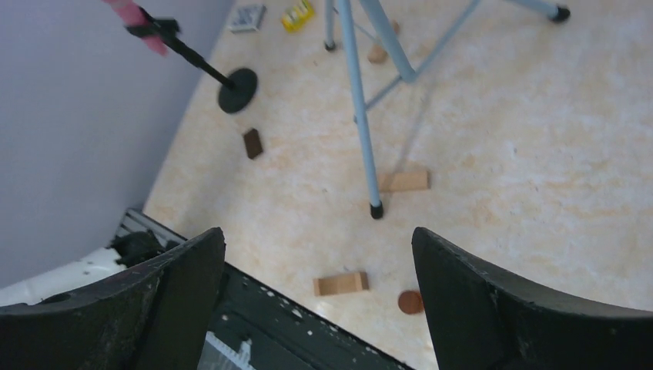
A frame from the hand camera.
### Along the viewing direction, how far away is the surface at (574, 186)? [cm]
roughly 38.3 centimeters

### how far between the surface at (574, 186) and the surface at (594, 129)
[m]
roughly 0.074 meters

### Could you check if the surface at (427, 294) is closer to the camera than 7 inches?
yep

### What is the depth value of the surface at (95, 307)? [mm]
roughly 64 millimeters

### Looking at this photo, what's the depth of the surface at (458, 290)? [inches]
roughly 3.9 inches

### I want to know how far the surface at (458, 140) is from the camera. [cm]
roughly 46.6 centimeters

